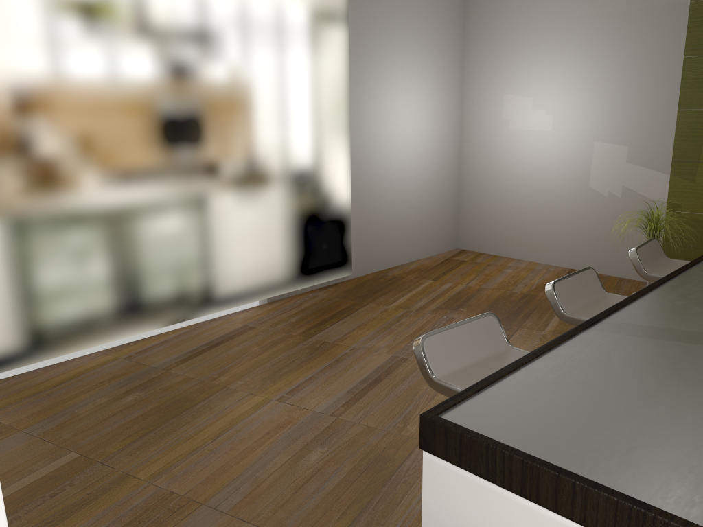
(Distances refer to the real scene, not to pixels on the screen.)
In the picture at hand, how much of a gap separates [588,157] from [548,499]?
5.43 m

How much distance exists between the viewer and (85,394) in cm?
344

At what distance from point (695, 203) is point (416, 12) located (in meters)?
3.00

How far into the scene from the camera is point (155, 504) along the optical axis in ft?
8.11

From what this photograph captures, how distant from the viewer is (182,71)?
13.5 feet

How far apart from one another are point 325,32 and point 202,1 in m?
1.14

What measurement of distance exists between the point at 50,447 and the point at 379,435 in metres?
1.57

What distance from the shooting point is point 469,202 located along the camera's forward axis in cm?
663

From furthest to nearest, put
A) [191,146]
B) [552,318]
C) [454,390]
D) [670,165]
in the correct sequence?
[670,165], [552,318], [191,146], [454,390]

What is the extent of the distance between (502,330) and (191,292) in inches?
114

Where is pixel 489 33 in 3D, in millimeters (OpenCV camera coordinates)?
(1384, -2305, 6093)

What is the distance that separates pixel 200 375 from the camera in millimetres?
3664

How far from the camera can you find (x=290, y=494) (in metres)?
2.52

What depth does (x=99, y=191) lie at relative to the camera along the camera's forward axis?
152 inches

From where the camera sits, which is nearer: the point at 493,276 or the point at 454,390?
the point at 454,390

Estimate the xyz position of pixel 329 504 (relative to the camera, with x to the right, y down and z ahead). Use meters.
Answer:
(-0.09, 0.97, 2.46)

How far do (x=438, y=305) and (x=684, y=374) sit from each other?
12.9 feet

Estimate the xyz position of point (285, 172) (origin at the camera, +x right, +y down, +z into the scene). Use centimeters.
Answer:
(-53, -73, 491)

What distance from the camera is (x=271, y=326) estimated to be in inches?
176

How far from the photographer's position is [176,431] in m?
3.03

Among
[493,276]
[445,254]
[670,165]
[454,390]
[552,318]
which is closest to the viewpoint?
[454,390]

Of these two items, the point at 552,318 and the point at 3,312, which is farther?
the point at 552,318

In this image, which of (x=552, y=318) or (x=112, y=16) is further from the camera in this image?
(x=552, y=318)
